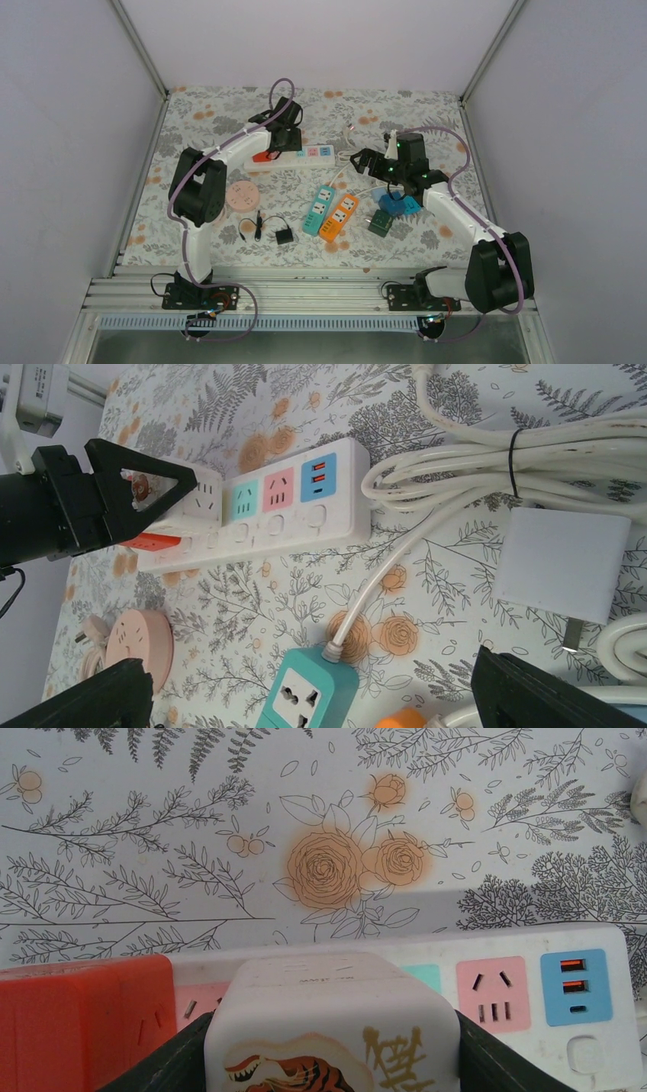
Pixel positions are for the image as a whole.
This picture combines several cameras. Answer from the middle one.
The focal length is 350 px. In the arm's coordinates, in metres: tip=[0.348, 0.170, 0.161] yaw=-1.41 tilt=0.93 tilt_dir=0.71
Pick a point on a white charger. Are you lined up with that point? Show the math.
White charger: pixel (561, 564)
Going straight down, the gripper lands at: (467, 669)
Error right in the picture ≈ 0.058 m
Error up in the picture ≈ 0.049 m
Picture right, in the arm's axes = (cos(yaw), sin(yaw)) = (cos(-1.41), sin(-1.41)) = (0.160, -0.987)
Picture up, in the arm's axes = (-sin(yaw), cos(yaw)) = (0.987, 0.160)
Move = error right * picture right + error up * picture up = 0.058 * (0.160, -0.987) + 0.049 * (0.987, 0.160) = (0.058, -0.049) m
New position = tip + move = (0.348, 0.170) + (0.058, -0.049) = (0.406, 0.121) m
Distance to move = sqrt(0.058^2 + (-0.049)^2) = 0.076 m
Lined up (within 0.02 m)? 0.076 >= 0.02, so no
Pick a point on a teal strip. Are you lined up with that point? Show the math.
Teal strip: pixel (308, 696)
Going straight down, the gripper lands at: (467, 669)
Error right in the picture ≈ -0.098 m
Error up in the picture ≈ -0.018 m
Picture right, in the arm's axes = (cos(yaw), sin(yaw)) = (cos(-1.41), sin(-1.41)) = (0.160, -0.987)
Picture up, in the arm's axes = (-sin(yaw), cos(yaw)) = (0.987, 0.160)
Move = error right * picture right + error up * picture up = -0.098 * (0.160, -0.987) + (-0.018) * (0.987, 0.160) = (-0.033, 0.094) m
New position = tip + move = (0.348, 0.170) + (-0.033, 0.094) = (0.315, 0.264) m
Distance to move = sqrt((-0.033)^2 + 0.094^2) = 0.100 m
Lined up (within 0.02 m)? 0.100 >= 0.02, so no
